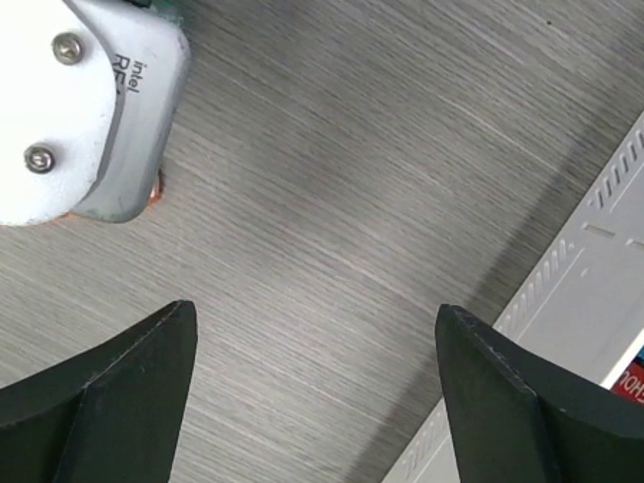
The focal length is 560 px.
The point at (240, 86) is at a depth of two hundred fifty-five millimetres.
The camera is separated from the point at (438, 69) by two hundred fifty-seven millimetres.
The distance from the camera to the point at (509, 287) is two hundred eighty-one millimetres.
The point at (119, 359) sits ninety-nine millimetres from the camera.
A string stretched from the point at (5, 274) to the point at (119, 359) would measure two hundred five millimetres.
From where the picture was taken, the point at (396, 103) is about two hundred sixty millimetres away.
